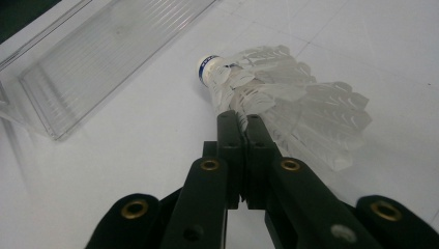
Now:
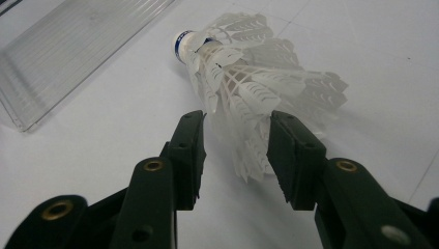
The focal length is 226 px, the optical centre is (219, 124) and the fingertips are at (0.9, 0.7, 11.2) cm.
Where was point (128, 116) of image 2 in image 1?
[152, 130]
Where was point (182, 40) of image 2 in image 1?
[206, 66]
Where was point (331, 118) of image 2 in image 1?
[357, 144]
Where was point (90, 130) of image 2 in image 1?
[116, 141]
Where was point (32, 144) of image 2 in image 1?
[63, 152]
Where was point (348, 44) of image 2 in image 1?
[367, 67]
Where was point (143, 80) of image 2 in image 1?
[165, 95]
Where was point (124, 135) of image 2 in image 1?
[148, 148]
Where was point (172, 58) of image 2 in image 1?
[193, 76]
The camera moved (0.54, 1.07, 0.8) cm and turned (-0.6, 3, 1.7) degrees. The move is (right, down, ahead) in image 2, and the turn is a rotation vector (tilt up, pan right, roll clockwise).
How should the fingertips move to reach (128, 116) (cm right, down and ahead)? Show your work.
Same point in image 1: (152, 130)
Lens distortion: small
Corrected for the turn = (152, 130) rotated by (0.6, -3, -1.7) degrees = (139, 130)
Shift in y = 130 - 116 = 14 px
Pixels from centre = 130 - 124 = 6 px
Depth = (focal length * move down - pixels from centre * move ahead) / shift = (226 * 1.07 - 6 * 0.8) / 14 = (241.82 - 4.8) / 14 = 237.02 / 14 = 16.9 cm
Right of the camera = (x - centre x) * depth / focal length = (128 - 219) * 16.9 / 226 = -6.8 cm
Down from the camera = (y - centre y) * depth / focal length = (116 - 124) * 16.9 / 226 = -0.6 cm
From the fingertips = (right, down, depth) - fingertips = (-6.8, -0.6, 16.9) - (0.9, 0.7, 11.2) = (-7.7, -1.3, 5.7) cm
Is that point where the fingertips would close? no
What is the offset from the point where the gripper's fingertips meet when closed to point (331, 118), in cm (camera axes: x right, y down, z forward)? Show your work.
Same point in image 1: (357, 144)
Lens distortion: small
Corrected for the turn = (357, 144) rotated by (0.6, -3, -1.7) degrees = (342, 137)
Shift in y = 137 - 118 = 19 px
Pixels from centre = 137 - 124 = 13 px
Depth = (focal length * move down - pixels from centre * move ahead) / shift = (226 * 1.07 - 13 * 0.8) / 19 = (241.82 - 10.4) / 19 = 231.42 / 19 = 12.2 cm
Right of the camera = (x - centre x) * depth / focal length = (331 - 219) * 12.2 / 226 = 6.0 cm
Down from the camera = (y - centre y) * depth / focal length = (118 - 124) * 12.2 / 226 = -0.3 cm
From the fingertips = (right, down, depth) - fingertips = (6.0, -0.3, 12.2) - (0.9, 0.7, 11.2) = (5.1, -1.0, 1.0) cm
Is that point where the fingertips would close? no
